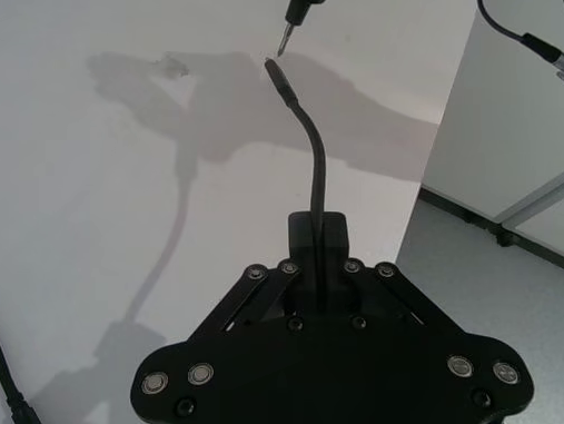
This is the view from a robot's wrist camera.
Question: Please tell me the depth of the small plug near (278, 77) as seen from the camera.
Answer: 0.399 m

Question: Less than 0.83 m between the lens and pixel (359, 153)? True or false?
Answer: True

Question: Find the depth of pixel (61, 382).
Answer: 0.221 m

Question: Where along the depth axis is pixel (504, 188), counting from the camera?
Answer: 1.141 m

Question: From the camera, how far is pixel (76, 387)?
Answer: 0.222 m

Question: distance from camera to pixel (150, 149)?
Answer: 0.310 m

